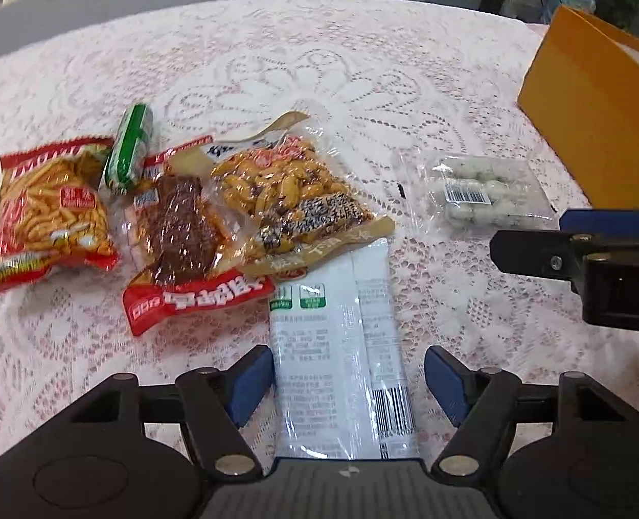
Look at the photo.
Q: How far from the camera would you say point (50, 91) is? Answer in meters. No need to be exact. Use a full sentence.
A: The depth of point (50, 91) is 0.27 meters.
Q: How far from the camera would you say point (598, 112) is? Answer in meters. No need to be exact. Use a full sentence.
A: The depth of point (598, 112) is 0.21 meters.
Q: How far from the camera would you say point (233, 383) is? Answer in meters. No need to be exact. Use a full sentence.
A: The depth of point (233, 383) is 0.11 meters.
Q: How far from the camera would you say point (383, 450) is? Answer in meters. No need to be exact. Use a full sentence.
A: The depth of point (383, 450) is 0.14 meters.
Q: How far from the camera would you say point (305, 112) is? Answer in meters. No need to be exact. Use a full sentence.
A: The depth of point (305, 112) is 0.26 meters.
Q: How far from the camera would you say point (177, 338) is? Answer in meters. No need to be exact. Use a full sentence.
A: The depth of point (177, 338) is 0.16 meters.
